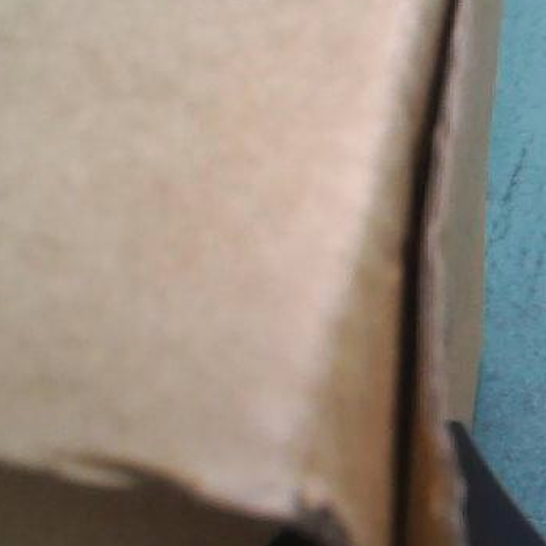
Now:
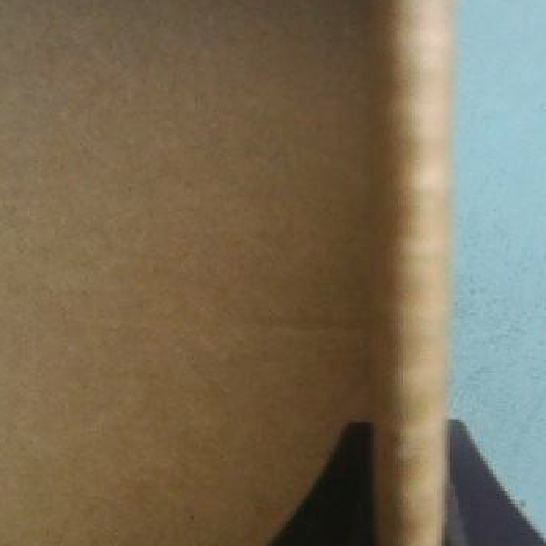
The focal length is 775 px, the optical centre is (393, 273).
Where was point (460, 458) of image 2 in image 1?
on the gripper
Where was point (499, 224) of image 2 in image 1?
out of view
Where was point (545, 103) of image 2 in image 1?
out of view
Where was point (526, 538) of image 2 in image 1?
on the gripper
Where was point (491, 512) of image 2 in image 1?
on the gripper
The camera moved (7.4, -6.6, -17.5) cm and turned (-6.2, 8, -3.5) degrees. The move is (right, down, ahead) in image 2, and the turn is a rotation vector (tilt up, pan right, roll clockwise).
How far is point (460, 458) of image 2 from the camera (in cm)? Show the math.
Same point in image 1: it moves with the camera, so can't triangulate
Depth ≈ 11.0 cm
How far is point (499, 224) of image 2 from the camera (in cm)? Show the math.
Same point in image 1: out of view, so can't triangulate
Depth ≈ 48.4 cm
